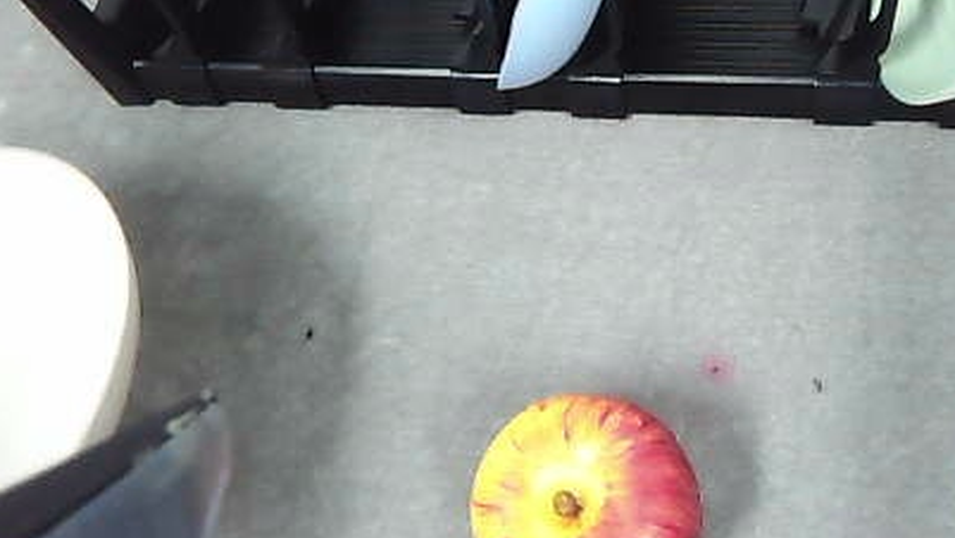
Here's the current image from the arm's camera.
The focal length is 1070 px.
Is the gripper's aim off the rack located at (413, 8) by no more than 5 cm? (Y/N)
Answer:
N
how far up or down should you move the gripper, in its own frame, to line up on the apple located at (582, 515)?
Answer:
down: 12.3 cm
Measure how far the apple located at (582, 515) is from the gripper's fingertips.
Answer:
19.1 cm
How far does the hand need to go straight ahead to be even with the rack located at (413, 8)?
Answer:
36.9 cm
